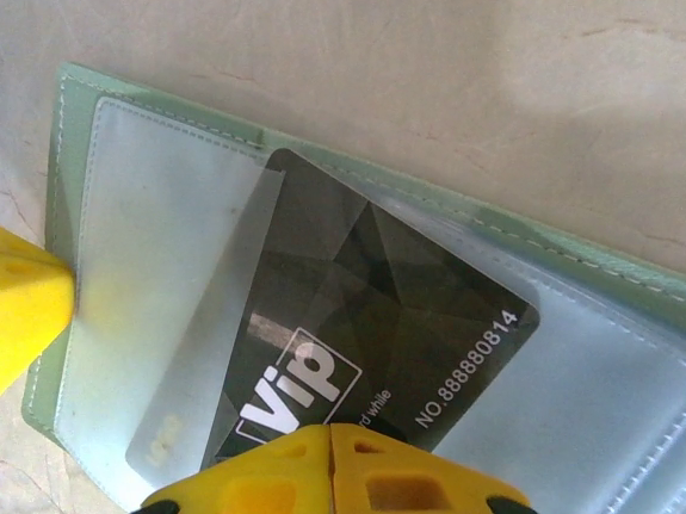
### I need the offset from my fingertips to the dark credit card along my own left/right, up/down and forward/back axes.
Right by 0.7cm / up by 2.7cm / forward by 0.3cm.

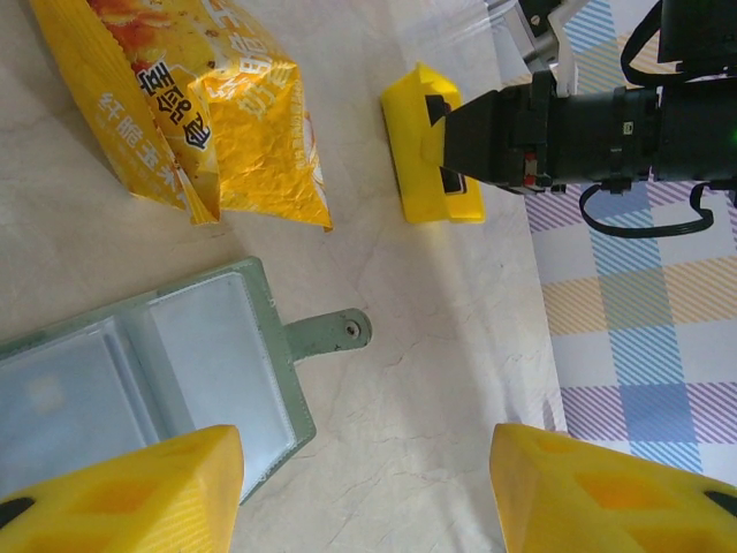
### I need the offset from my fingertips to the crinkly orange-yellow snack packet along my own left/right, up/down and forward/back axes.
Left by 5.6cm / up by 6.3cm / forward by 8.6cm.

